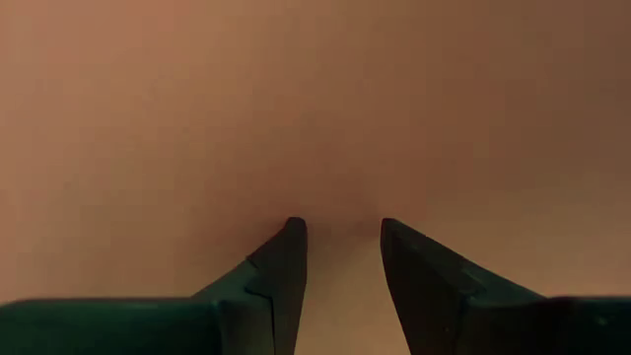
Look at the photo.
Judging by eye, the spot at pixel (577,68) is 4.8 inches from the camera.
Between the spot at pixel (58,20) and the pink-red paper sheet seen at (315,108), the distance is 2.9 inches.
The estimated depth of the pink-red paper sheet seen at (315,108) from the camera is 4.0 inches.
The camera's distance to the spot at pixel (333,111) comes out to 4.1 inches.
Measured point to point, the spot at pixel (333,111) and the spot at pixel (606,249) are 5.2 inches apart.
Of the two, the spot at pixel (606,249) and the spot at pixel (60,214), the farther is the spot at pixel (606,249).
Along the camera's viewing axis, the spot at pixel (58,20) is 3.4 inches out.
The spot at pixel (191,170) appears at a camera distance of 3.8 inches.
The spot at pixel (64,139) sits 3.5 inches from the camera.
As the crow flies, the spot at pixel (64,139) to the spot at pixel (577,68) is 7.0 inches.
